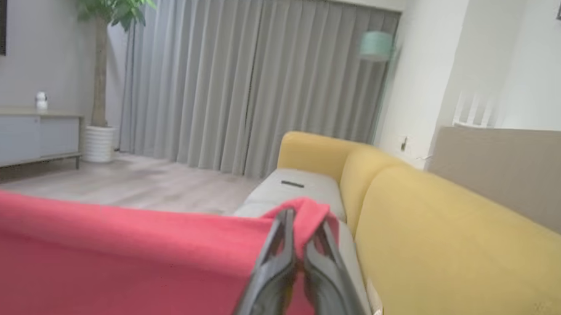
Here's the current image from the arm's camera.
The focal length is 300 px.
The camera sees the point at <76, 151> at a depth of 2.79 m.
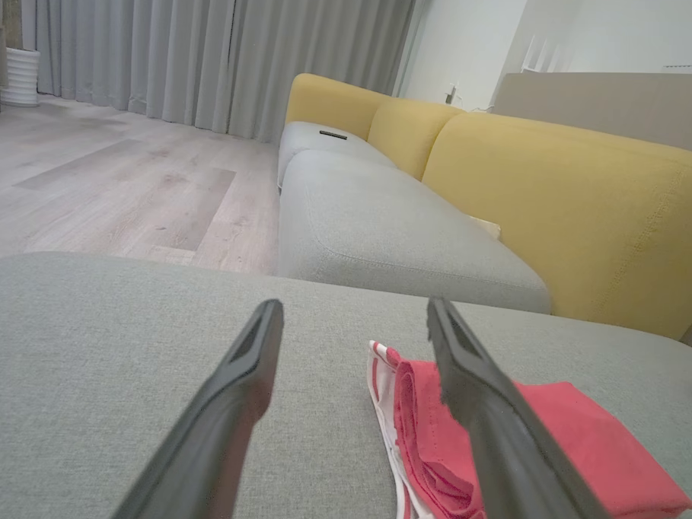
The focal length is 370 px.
The camera sees the point at <643, 20> at a depth of 1.40 m.
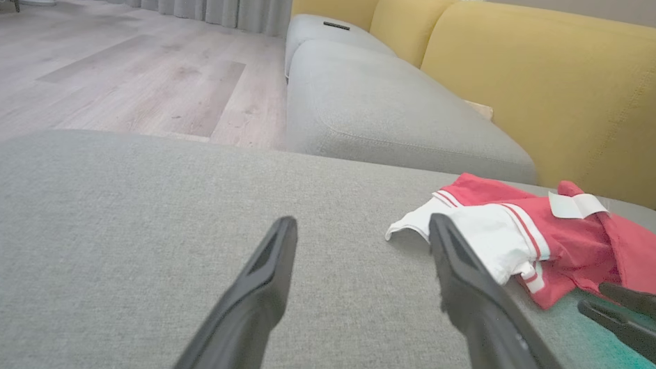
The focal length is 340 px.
The camera sees the point at <231, 113> at a depth of 1.54 m.
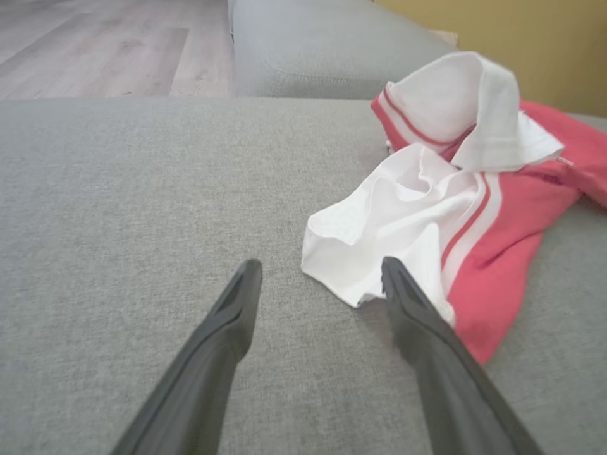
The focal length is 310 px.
The camera sees the point at <367, 227> at a depth of 0.17 m.
